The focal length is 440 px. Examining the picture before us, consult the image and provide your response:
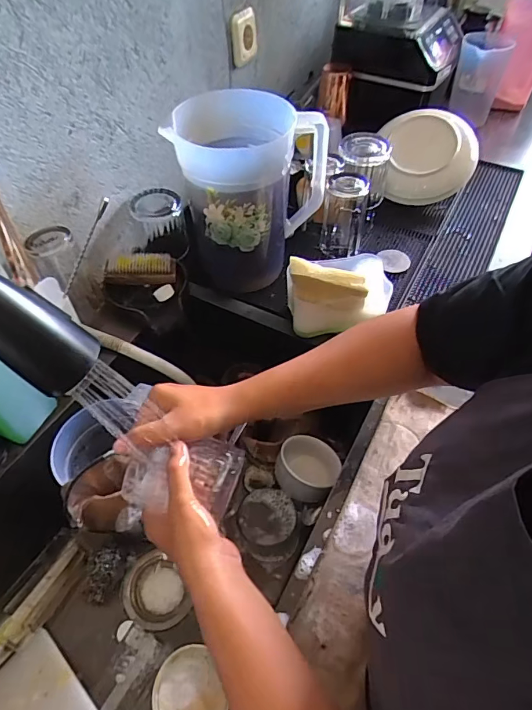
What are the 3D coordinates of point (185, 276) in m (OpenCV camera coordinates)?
(-0.127, -0.124, 0.700)

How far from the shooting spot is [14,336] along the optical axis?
282mm

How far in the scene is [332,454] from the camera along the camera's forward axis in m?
0.664

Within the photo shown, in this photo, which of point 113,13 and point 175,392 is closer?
point 175,392

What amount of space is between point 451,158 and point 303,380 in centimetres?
64.6

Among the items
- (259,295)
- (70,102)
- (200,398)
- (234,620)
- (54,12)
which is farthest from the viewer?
(259,295)

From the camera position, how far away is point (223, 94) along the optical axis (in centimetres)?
60.0

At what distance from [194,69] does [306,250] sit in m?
0.360

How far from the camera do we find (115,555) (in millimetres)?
618

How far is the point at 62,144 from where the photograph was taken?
0.576 meters

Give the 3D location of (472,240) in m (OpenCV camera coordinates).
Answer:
(0.367, -0.204, 0.786)

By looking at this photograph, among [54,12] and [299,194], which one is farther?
[299,194]

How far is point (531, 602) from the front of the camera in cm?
19.1

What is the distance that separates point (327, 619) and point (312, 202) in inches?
21.29

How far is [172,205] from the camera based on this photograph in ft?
2.339

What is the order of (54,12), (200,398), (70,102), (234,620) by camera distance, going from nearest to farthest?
(234,620)
(200,398)
(54,12)
(70,102)

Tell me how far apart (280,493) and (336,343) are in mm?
285

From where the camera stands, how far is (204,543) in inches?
14.17

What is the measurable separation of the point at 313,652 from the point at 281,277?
522 millimetres

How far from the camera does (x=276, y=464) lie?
0.650m

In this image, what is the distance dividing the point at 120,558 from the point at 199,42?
81.0 centimetres

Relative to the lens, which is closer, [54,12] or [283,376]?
[283,376]

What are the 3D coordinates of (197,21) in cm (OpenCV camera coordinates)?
(-10.9, -53.6, 70.9)
